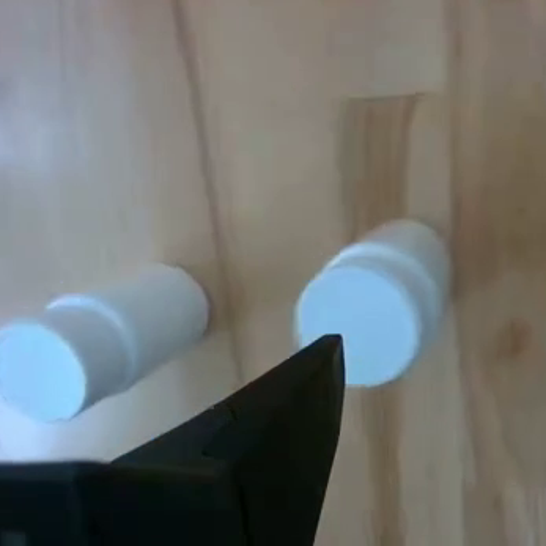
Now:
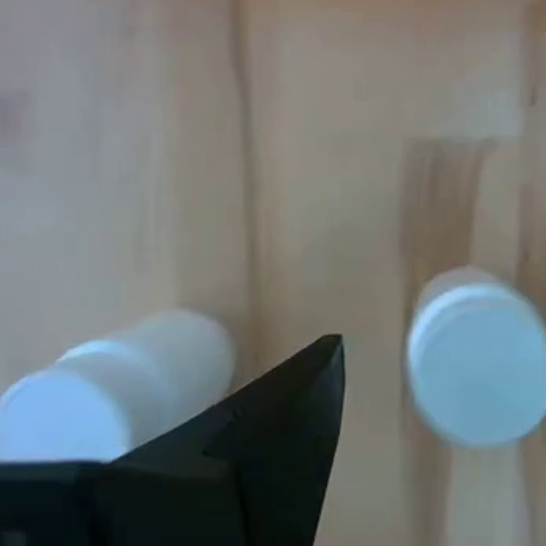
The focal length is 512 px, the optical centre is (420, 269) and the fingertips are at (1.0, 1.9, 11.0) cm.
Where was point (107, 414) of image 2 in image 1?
[73, 370]
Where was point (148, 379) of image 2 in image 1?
[114, 336]
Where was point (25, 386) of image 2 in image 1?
[8, 335]
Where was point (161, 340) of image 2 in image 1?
[131, 296]
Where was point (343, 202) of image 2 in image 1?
[286, 162]
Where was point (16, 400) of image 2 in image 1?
out of view
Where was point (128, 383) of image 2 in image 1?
[93, 339]
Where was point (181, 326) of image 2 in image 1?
[153, 280]
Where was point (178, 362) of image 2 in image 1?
[144, 316]
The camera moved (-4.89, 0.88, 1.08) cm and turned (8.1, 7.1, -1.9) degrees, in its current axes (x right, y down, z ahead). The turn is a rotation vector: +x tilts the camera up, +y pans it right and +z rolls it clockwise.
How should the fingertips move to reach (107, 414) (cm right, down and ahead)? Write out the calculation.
Same point in image 1: (73, 370)
Lens distortion: small
With the camera's turn undone = (73, 370) rotated by (-8.1, -7.1, 1.9) degrees = (-51, 448)
Parallax in x = -51 - 107 = -158 px
Pixels from centre = -51 - 420 = -471 px
Depth = (focal length * move right - pixels from centre * move ahead) / parallax = (512 * (-4.89) - (-471) * 1.08) / (-158) = (-2503.68 - (-508.68)) / (-158) = -1995 / (-158) = 12.6 cm
Right of the camera = (x - centre x) * depth / focal length = (107 - 420) * 12.6 / 512 = -7.7 cm
Down from the camera = (y - centre y) * depth / focal length = (414 - 269) * 12.6 / 512 = 3.6 cm
From the fingertips = (right, down, depth) - fingertips = (-7.7, 3.6, 12.6) - (1.0, 1.9, 11.0) = (-8.7, 1.7, 1.6) cm
Would the fingertips close on that exact spot? no
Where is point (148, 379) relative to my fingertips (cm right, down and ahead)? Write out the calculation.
Same point in image 1: (114, 336)
Lens distortion: small
With the camera's turn undone = (114, 336) rotated by (-8.1, -7.1, 1.9) degrees = (6, 409)
Parallax in x = 6 - 148 = -142 px
Pixels from centre = 6 - 420 = -414 px
Depth = (focal length * move right - pixels from centre * move ahead) / parallax = (512 * (-4.89) - (-414) * 1.08) / (-142) = (-2503.68 - (-447.12)) / (-142) = -2056.56 / (-142) = 14.5 cm
Right of the camera = (x - centre x) * depth / focal length = (148 - 420) * 14.5 / 512 = -7.7 cm
Down from the camera = (y - centre y) * depth / focal length = (379 - 269) * 14.5 / 512 = 3.1 cm
From the fingertips = (right, down, depth) - fingertips = (-7.7, 3.1, 14.5) - (1.0, 1.9, 11.0) = (-8.7, 1.2, 3.5) cm
Would the fingertips close on that exact spot? no
